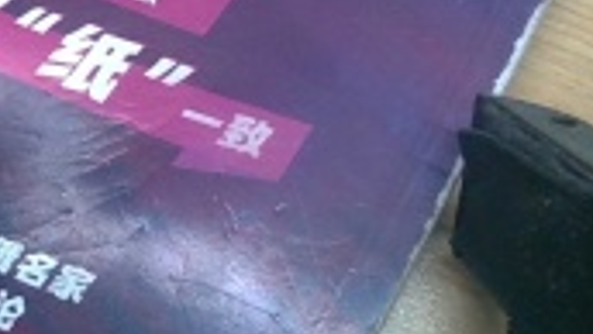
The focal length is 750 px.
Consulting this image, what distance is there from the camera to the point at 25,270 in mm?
94

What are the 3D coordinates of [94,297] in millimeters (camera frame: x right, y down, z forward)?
(-25, 17, 94)

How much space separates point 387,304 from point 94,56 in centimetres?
5.3

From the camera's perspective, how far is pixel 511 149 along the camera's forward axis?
0.086 m

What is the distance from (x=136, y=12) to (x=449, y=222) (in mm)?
55

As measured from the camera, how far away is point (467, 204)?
0.101 m

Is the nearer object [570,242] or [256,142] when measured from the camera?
[570,242]

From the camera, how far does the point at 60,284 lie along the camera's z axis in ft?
0.308

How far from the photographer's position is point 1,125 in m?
0.102

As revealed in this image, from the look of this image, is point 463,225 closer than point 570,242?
No

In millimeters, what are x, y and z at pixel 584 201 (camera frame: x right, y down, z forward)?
(26, 3, 77)

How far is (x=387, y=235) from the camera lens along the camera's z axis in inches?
4.00

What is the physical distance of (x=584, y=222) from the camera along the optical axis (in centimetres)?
7.8

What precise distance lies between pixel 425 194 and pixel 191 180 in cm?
3.1

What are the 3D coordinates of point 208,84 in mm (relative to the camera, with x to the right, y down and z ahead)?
(-13, -12, 109)

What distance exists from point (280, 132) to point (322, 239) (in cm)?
1.6

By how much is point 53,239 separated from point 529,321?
56 millimetres

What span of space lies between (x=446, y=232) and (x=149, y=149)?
0.139 feet

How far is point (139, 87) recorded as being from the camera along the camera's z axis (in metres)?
0.107

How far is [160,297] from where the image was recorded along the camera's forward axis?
9.5 cm

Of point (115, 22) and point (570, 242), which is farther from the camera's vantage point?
point (115, 22)
